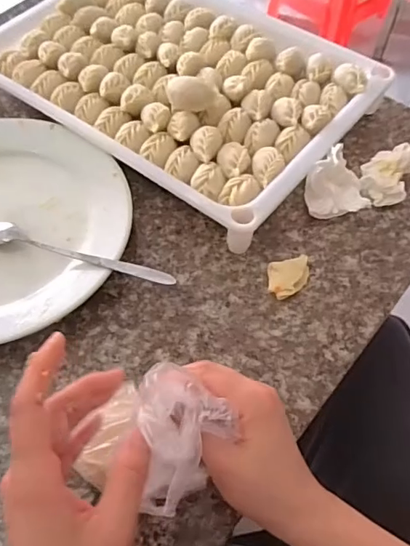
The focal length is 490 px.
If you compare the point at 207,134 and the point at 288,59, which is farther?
the point at 288,59

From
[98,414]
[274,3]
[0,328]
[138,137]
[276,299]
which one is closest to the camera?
[98,414]

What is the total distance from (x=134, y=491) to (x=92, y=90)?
0.40 meters

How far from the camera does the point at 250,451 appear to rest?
0.29 metres

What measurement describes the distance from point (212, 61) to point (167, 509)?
45.3 centimetres

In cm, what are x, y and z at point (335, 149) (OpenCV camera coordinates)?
(11.6, -11.0, 45.8)

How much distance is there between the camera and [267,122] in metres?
0.48

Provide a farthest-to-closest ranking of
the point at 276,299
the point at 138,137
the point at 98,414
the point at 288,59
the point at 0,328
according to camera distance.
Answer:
the point at 288,59
the point at 138,137
the point at 276,299
the point at 0,328
the point at 98,414

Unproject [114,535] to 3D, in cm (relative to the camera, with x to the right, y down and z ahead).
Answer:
(-4.3, 12.6, 22.8)

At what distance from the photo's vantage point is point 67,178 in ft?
1.53

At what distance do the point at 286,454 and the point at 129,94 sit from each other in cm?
35.8

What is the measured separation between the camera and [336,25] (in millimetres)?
1751

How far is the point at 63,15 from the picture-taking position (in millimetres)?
570

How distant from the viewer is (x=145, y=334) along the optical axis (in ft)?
1.31

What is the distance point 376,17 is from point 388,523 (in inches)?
76.94

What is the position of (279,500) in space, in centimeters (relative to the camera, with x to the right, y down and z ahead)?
(4.5, 13.7, 29.3)

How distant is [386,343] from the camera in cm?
49.8

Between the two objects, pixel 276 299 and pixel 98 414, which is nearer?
pixel 98 414

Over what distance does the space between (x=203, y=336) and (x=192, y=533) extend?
0.14 meters

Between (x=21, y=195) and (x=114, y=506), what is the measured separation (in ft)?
1.05

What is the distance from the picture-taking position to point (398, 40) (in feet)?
5.82

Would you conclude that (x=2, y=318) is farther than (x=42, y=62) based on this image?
No

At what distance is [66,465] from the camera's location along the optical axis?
0.939 feet
